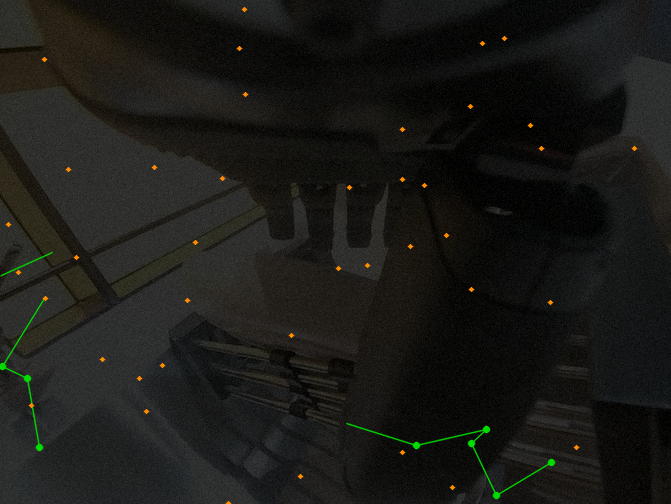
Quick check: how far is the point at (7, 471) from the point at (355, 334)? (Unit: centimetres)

30.5 cm

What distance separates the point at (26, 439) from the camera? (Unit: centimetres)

23.9 cm

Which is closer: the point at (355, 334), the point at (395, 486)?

The point at (395, 486)

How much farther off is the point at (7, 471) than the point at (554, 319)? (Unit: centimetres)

17.1 cm

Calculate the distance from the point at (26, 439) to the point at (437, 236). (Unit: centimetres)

34.7 cm

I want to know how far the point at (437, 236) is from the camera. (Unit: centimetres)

6.0 cm

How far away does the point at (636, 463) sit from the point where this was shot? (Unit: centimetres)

10.4 cm

